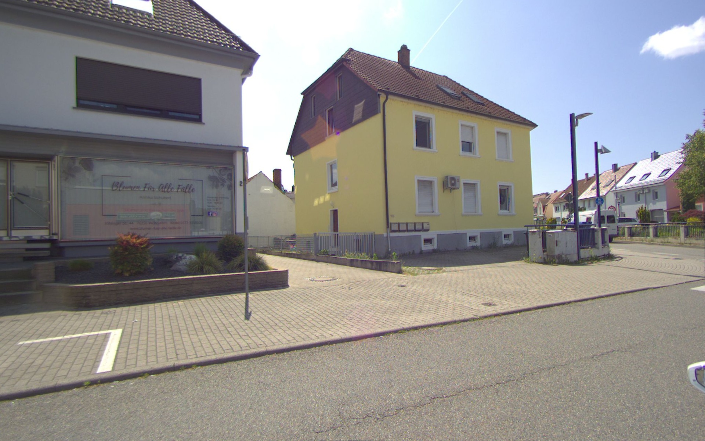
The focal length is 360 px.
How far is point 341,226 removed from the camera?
63.0ft

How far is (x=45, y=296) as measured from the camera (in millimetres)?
6759

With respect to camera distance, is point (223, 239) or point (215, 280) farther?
point (223, 239)

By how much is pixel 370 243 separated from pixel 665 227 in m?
25.2

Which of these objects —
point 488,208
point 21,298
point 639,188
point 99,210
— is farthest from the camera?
point 639,188

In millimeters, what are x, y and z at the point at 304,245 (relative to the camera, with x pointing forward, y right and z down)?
(16016, -2234, 959)

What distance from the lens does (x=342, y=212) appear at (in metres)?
19.2

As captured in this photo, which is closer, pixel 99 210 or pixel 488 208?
pixel 99 210

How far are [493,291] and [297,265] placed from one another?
6.66 m

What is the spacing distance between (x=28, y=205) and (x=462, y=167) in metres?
17.6

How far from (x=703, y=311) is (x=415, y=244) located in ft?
37.7

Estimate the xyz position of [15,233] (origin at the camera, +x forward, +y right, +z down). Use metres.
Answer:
(9.35, -8.77, 0.25)

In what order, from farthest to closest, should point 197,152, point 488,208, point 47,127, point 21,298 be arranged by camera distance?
point 488,208, point 197,152, point 47,127, point 21,298

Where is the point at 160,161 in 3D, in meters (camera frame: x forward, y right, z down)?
(11.29, -6.09, -1.84)

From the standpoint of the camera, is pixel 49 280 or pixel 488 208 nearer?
pixel 49 280

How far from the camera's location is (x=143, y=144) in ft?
36.2

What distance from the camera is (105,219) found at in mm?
10449

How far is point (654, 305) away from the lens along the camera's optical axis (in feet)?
21.7

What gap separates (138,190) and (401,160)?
1082 cm

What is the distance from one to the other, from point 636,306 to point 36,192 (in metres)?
14.8

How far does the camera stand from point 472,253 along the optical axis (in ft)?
50.5

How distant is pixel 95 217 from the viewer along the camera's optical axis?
1040 cm

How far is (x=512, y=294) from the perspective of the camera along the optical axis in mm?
7295
